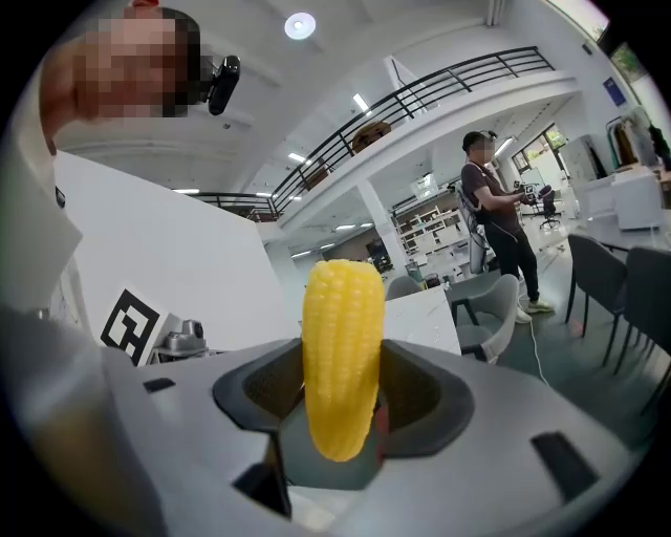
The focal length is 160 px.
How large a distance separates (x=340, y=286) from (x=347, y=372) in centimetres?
6.0

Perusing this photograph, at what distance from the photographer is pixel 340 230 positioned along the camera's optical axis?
17.956 ft

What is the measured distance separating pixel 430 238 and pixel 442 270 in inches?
23.96

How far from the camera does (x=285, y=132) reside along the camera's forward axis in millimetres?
2746

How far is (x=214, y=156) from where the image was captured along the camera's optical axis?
99.57 inches

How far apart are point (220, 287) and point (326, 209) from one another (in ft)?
9.830

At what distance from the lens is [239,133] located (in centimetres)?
234.0

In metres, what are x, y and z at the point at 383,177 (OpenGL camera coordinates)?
(0.873, 1.747, -2.887)

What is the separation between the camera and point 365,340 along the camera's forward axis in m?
0.098

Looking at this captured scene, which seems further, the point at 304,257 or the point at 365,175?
the point at 304,257

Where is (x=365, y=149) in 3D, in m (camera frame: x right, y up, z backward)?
(0.443, 1.989, -2.362)

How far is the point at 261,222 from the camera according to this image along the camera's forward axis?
3.564 meters

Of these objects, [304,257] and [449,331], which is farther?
[304,257]

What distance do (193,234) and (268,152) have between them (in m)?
3.168

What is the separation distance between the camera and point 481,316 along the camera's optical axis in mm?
793

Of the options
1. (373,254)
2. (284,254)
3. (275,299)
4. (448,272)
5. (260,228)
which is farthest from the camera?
(373,254)

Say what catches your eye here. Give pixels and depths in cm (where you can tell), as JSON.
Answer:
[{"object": "person", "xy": [492, 214]}, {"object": "yellow corn cob", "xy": [342, 347], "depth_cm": 9.6}]

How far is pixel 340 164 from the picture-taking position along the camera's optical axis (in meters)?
2.988
